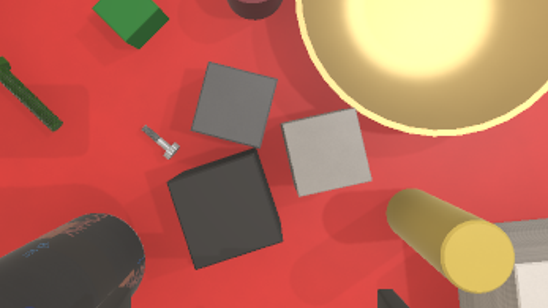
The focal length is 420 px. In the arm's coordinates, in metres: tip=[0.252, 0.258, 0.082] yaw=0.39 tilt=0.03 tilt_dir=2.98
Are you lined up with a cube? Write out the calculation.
Cube: at (226, 209)
Going straight down, the gripper lands at: (259, 227)
Gap right in the picture ≈ -0.015 m
Gap up in the picture ≈ 0.019 m
Picture right, in the arm's axes = (cos(yaw), sin(yaw)) = (cos(0.39), sin(0.39)) = (0.925, 0.380)
Picture up, in the arm's axes = (-sin(yaw), cos(yaw)) = (-0.380, 0.925)
Move = gap right × picture right + gap up × picture up = -0.015 × (0.925, 0.380) + 0.019 × (-0.380, 0.925) = (-0.021, 0.012) m
New position = tip + move = (0.252, 0.258) + (-0.021, 0.012) = (0.231, 0.270) m
Length of the move = √((-0.021)² + 0.012²) = 0.024 m
Lined up (within 0.02 m)? 0.024 ≥ 0.02, so no
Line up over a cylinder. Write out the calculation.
Cylinder: at (452, 240)
Going straight down, the gripper lands at: (259, 227)
Gap right in the picture ≈ 0.073 m
Gap up in the picture ≈ 0.015 m, after correcting for the viewing angle (in raw pixels, the point is below the landing spot)
Picture right, in the arm's axes = (cos(yaw), sin(yaw)) = (cos(0.39), sin(0.39)) = (0.925, 0.380)
Picture up, in the arm's axes = (-sin(yaw), cos(yaw)) = (-0.380, 0.925)
Move = gap right × picture right + gap up × picture up = 0.073 × (0.925, 0.380) + 0.015 × (-0.380, 0.925) = (0.062, 0.042) m
New position = tip + move = (0.252, 0.258) + (0.062, 0.042) = (0.314, 0.300) m
Length of the move = √(0.062² + 0.042²) = 0.075 m
Already lined up (within 0.02 m)? 0.075 ≥ 0.02, so no
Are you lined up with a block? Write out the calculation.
Block: at (326, 152)
Going straight down, the gripper lands at: (259, 227)
Gap right in the picture ≈ 0.031 m
Gap up in the picture ≈ 0.044 m
Picture right, in the arm's axes = (cos(yaw), sin(yaw)) = (cos(0.39), sin(0.39)) = (0.925, 0.380)
Picture up, in the arm's axes = (-sin(yaw), cos(yaw)) = (-0.380, 0.925)
Move = gap right × picture right + gap up × picture up = 0.031 × (0.925, 0.380) + 0.044 × (-0.380, 0.925) = (0.012, 0.052) m
New position = tip + move = (0.252, 0.258) + (0.012, 0.052) = (0.264, 0.310) m
Length of the move = √(0.012² + 0.052²) = 0.053 m
Lined up (within 0.02 m)? 0.053 ≥ 0.02, so no
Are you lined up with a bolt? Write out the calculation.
Bolt: at (161, 142)
Going straight down, the gripper lands at: (259, 227)
Gap right in the picture ≈ -0.053 m
Gap up in the picture ≈ 0.047 m
Picture right, in the arm's axes = (cos(yaw), sin(yaw)) = (cos(0.39), sin(0.39)) = (0.925, 0.380)
Picture up, in the arm's axes = (-sin(yaw), cos(yaw)) = (-0.380, 0.925)
Move = gap right × picture right + gap up × picture up = -0.053 × (0.925, 0.380) + 0.047 × (-0.380, 0.925) = (-0.067, 0.023) m
New position = tip + move = (0.252, 0.258) + (-0.067, 0.023) = (0.185, 0.281) m
Length of the move = √((-0.067)² + 0.023²) = 0.071 m
Lined up (within 0.02 m)? 0.071 ≥ 0.02, so no
